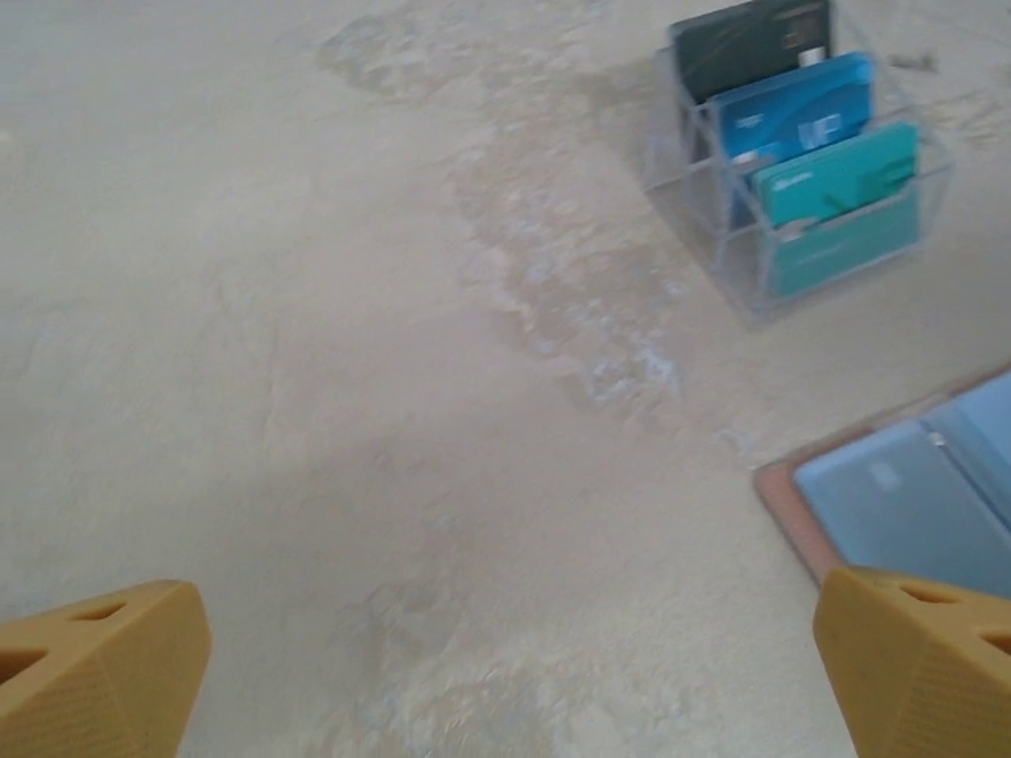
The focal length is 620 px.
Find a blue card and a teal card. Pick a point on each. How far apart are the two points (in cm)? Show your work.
Blue card: pixel (798, 108), depth ≈ 27.9 cm
Teal card: pixel (838, 171), depth ≈ 27.2 cm
Gap across the image ≈ 3.4 cm
Depth gap = 27.9 - 27.2 = 0.7 cm
Straight-line distance = √(gap across the image² + depth gap²) = √(3.4² + 0.7²) = 3.5 cm
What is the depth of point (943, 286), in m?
0.30
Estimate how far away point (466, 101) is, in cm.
34.8
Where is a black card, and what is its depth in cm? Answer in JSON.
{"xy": [751, 45], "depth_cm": 28.1}
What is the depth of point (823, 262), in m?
0.28
